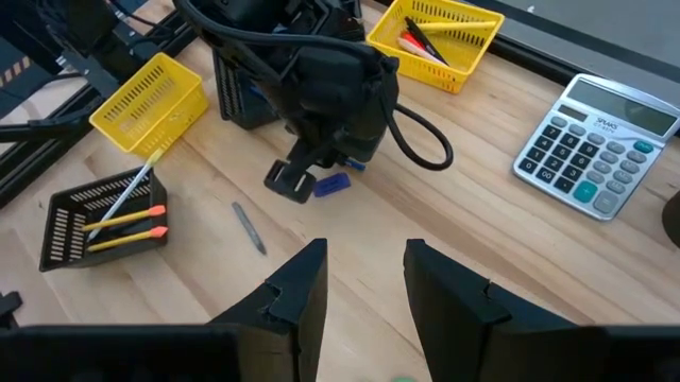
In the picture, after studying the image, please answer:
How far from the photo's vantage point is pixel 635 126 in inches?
15.27

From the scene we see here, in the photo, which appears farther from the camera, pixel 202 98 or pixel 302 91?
pixel 202 98

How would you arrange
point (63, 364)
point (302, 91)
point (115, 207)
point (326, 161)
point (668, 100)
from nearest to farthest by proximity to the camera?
point (63, 364)
point (302, 91)
point (326, 161)
point (115, 207)
point (668, 100)

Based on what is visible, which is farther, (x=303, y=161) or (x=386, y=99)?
(x=303, y=161)

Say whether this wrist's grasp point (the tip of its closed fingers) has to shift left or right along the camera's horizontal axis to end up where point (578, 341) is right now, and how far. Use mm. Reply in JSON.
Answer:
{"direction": "right", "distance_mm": 19}

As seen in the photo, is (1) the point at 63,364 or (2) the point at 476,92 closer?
(1) the point at 63,364

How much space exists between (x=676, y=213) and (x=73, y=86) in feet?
2.980

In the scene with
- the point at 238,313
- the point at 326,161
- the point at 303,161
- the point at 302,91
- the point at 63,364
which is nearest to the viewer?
the point at 63,364

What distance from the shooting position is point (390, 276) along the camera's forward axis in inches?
15.83

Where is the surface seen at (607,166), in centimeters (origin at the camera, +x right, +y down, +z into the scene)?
(30.6, -3.1, 38.6)

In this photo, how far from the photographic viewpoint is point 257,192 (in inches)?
18.88

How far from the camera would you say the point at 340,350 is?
38.0 centimetres

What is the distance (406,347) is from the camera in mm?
369

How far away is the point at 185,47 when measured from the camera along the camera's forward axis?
2.069 feet

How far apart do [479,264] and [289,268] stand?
0.359 m

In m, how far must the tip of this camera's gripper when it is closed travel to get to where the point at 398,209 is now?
0.330

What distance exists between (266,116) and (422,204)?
254 millimetres

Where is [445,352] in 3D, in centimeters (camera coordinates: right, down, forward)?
(2.4, 3.6, 7.7)

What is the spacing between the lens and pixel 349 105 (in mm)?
272

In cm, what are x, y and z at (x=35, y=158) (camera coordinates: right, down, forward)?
(-49.5, -5.7, 56.3)

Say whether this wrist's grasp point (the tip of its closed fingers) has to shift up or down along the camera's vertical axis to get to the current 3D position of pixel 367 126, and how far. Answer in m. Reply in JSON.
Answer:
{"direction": "up", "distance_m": 0.075}

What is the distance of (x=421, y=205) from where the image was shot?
430 mm

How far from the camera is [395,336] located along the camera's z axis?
37.5cm

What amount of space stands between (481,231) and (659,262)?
17.6cm

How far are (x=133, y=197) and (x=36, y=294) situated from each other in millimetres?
188

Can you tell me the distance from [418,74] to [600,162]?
0.816 ft

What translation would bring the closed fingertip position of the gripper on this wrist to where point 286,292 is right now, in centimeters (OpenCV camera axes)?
(-2.1, 0.1, -4.0)
